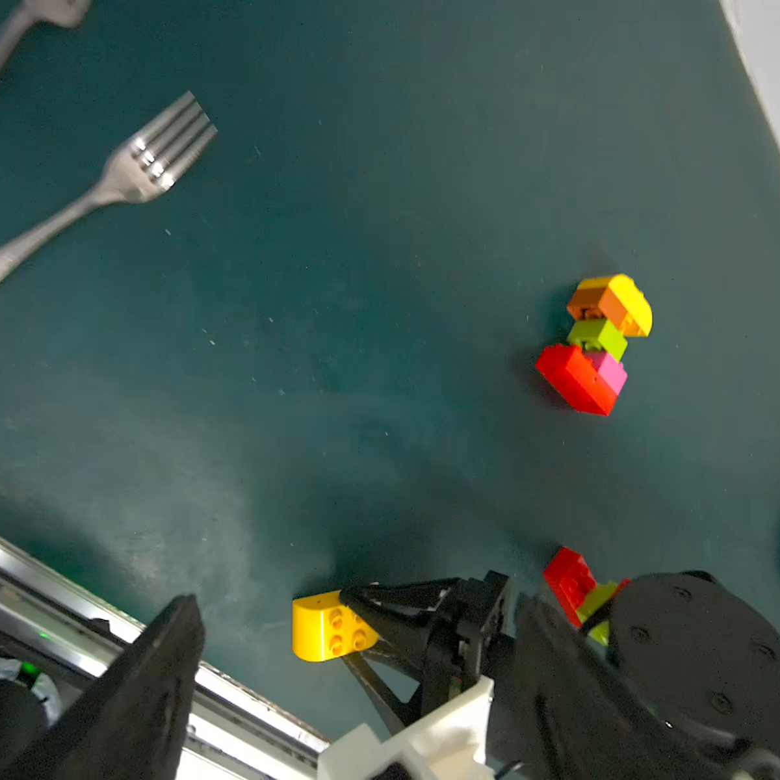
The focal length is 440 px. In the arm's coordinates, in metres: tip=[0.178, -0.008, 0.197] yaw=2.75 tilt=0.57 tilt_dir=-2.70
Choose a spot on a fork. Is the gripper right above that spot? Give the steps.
Fork: at (145, 166)
Where the gripper would land: (240, 451)
Error right in the image ≈ -0.047 m
Error up in the image ≈ 0.148 m
Image right, in the arm's axes = (cos(yaw), sin(yaw)) = (cos(2.75), sin(2.75)) = (-0.924, 0.382)
Image up, in the arm's axes = (-sin(yaw), cos(yaw)) = (-0.382, -0.924)
Move = error right · image right + error up · image up = -0.047 · (-0.924, 0.382) + 0.148 · (-0.382, -0.924) = (-0.013, -0.155) m
Goal = tip + move = (0.178, -0.008) + (-0.013, -0.155) = (0.165, -0.163) m
Length of the move = √((-0.013)² + (-0.155)²) = 0.156 m
Lined up (within 0.02 m)? 0.156 ≥ 0.02, so no
